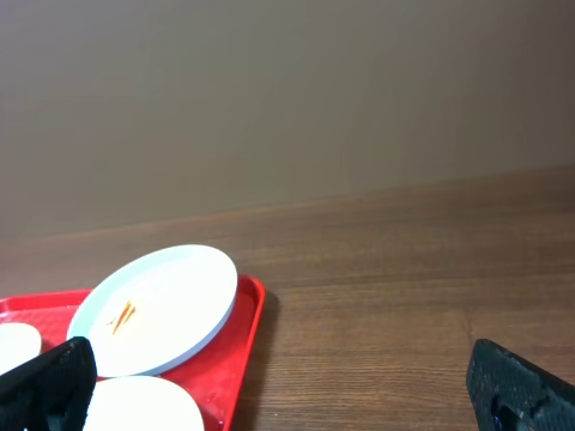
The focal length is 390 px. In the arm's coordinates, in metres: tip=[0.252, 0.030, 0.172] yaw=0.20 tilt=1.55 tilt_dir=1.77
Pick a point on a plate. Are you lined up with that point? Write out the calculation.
Plate: at (150, 316)
Spot straight below the gripper: below the image
Gap right in the image ≈ -0.183 m
Gap up in the image ≈ 0.260 m
Image right, in the arm's axes = (cos(yaw), sin(yaw)) = (cos(0.20), sin(0.20)) = (0.980, 0.199)
Image up, in the arm's axes = (-sin(yaw), cos(yaw)) = (-0.199, 0.980)
Move = gap right * image right + gap up * image up = -0.183 * (0.980, 0.199) + 0.260 * (-0.199, 0.980) = (-0.231, 0.218) m
Goal = tip + move = (0.252, 0.030) + (-0.231, 0.218) = (0.021, 0.248) m
Distance to move = sqrt((-0.231)^2 + 0.218^2) = 0.318 m
Lined up (within 0.02 m)? 0.318 >= 0.02, so no
